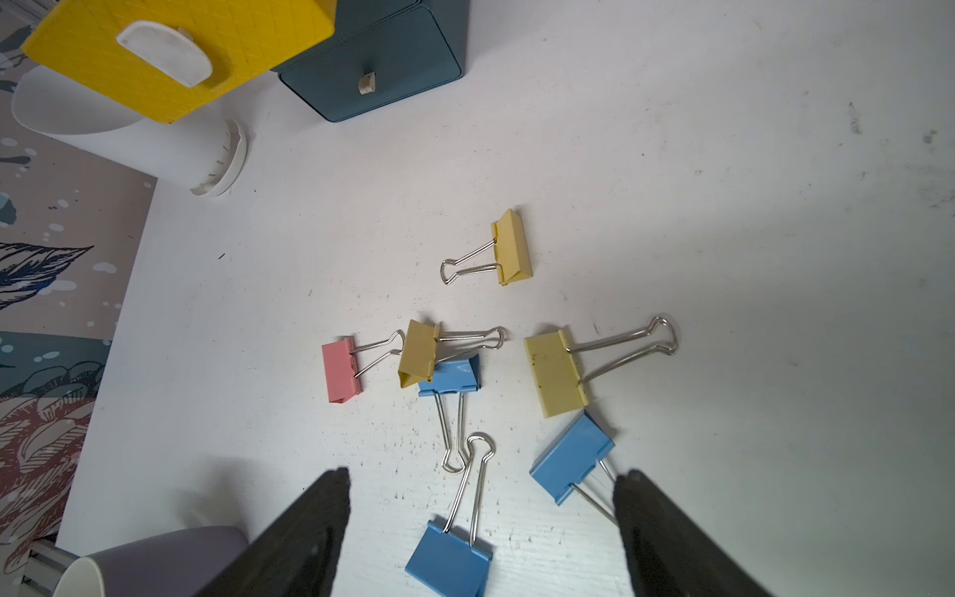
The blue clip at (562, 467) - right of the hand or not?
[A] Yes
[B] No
A
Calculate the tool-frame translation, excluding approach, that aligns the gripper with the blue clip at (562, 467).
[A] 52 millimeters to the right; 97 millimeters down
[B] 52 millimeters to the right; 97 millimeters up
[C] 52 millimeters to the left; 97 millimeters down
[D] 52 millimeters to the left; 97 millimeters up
A
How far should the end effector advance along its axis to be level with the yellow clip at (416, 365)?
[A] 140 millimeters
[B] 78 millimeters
A
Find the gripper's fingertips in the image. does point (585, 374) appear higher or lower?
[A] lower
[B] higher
B
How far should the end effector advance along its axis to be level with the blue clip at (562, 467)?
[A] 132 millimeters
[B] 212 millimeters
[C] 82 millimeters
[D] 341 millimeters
C
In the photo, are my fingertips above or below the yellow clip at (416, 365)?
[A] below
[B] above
A
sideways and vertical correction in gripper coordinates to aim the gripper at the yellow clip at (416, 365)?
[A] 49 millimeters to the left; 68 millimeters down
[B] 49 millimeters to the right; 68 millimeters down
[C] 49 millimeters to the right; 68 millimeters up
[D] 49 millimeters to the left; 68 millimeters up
A
